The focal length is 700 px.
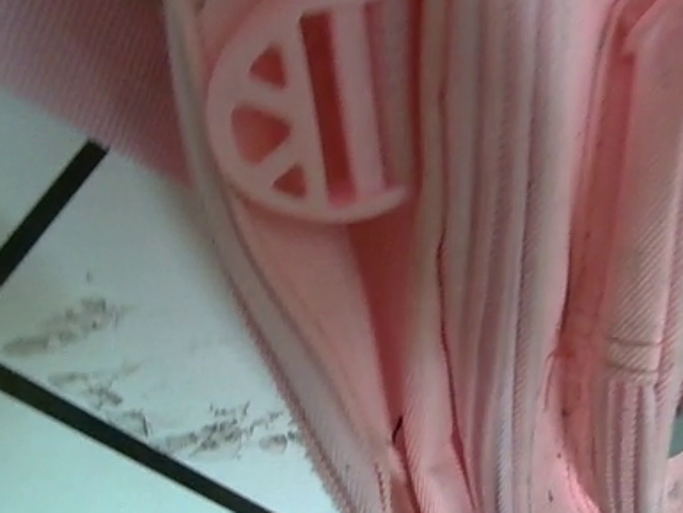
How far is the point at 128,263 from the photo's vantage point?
0.13 meters

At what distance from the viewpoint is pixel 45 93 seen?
0.12 m

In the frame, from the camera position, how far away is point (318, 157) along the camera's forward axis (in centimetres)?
9.8

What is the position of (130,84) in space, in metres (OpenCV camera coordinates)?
(-0.035, -0.029, 0.123)

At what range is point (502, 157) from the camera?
10.0cm

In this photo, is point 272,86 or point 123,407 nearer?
point 272,86

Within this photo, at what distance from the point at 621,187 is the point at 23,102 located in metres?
0.10

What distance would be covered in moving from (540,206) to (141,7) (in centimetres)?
7.4

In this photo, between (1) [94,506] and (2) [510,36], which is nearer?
(2) [510,36]

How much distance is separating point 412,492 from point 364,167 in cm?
6.6

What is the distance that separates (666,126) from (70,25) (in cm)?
9.6

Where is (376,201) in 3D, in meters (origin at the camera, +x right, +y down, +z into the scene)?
(0.005, -0.008, 0.104)

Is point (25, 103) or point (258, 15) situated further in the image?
point (25, 103)

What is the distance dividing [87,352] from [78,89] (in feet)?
0.14

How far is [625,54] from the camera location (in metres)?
0.12

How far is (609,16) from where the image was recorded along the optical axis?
0.12m

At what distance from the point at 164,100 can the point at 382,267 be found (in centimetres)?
4.9

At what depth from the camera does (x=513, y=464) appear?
128mm

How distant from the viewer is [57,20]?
11.6 centimetres

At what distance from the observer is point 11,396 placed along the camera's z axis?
0.12 metres

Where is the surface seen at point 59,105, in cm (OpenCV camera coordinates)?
(-4.5, -2.4, 11.7)
